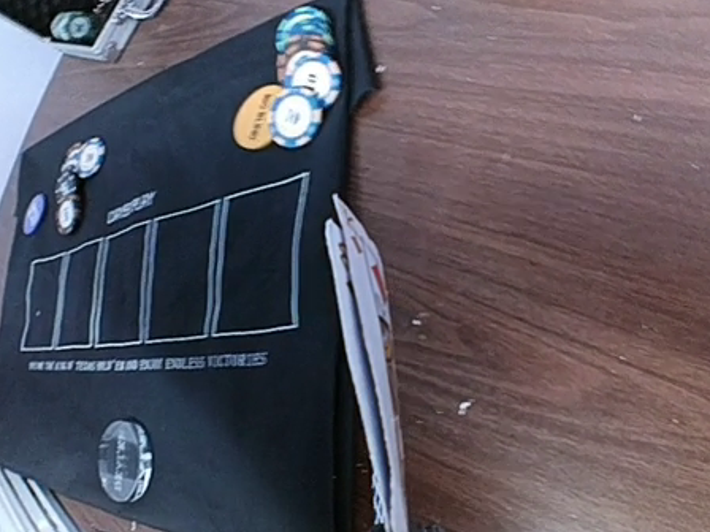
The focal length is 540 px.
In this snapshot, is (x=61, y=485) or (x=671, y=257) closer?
(x=671, y=257)

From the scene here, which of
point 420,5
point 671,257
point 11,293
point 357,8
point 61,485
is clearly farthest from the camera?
point 11,293

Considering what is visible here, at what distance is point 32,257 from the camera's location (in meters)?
0.521

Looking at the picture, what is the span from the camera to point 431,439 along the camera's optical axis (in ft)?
0.807

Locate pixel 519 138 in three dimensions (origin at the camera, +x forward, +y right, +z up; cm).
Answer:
(25.8, 8.2, 6.5)

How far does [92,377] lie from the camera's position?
1.327ft

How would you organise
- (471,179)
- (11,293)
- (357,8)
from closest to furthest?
(471,179), (357,8), (11,293)

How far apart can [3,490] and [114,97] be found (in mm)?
440

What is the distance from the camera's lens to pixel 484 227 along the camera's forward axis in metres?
0.258

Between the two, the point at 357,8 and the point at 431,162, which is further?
the point at 357,8

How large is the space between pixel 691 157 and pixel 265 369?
248mm

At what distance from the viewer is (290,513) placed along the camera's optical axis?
26.1 cm

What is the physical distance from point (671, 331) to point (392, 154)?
175mm

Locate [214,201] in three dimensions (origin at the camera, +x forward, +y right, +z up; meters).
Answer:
(0.365, -0.098, 0.044)

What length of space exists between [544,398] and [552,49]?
18.0 cm

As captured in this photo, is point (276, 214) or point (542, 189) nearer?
point (542, 189)

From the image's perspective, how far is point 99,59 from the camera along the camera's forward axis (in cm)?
55.5

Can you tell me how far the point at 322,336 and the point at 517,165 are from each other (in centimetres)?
13.3

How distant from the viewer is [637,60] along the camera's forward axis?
23.1 centimetres

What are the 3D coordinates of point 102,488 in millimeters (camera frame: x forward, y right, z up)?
(367, -200, -173)

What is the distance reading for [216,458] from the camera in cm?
30.5

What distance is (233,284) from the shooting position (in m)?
0.334

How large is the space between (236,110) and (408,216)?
0.563ft
